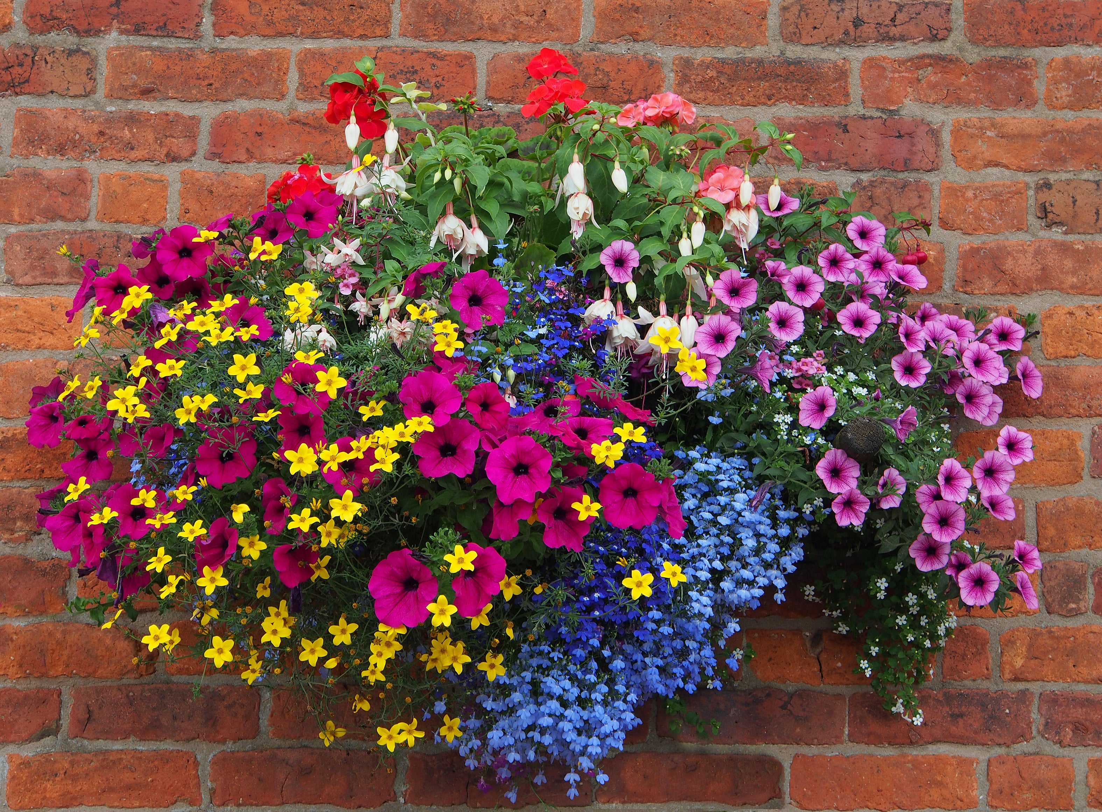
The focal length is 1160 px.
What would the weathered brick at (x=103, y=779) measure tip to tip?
0.22 meters
